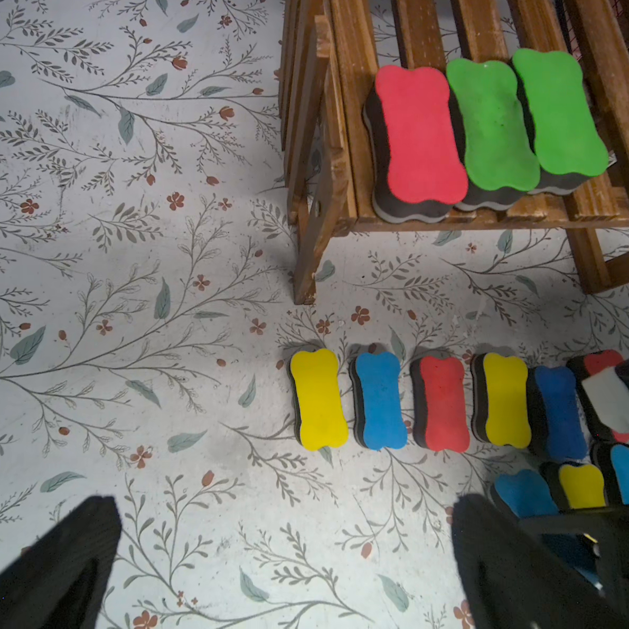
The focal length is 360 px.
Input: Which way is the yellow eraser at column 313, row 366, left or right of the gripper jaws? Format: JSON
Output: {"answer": "right"}
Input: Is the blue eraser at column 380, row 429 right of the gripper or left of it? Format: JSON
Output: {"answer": "right"}
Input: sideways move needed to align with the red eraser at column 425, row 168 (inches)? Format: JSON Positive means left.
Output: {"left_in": -2.6}
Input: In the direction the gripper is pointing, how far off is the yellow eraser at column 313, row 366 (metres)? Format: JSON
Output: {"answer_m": 0.173}
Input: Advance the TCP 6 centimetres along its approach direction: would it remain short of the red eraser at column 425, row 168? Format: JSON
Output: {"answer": true}
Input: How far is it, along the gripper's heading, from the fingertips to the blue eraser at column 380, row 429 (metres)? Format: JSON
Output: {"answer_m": 0.147}
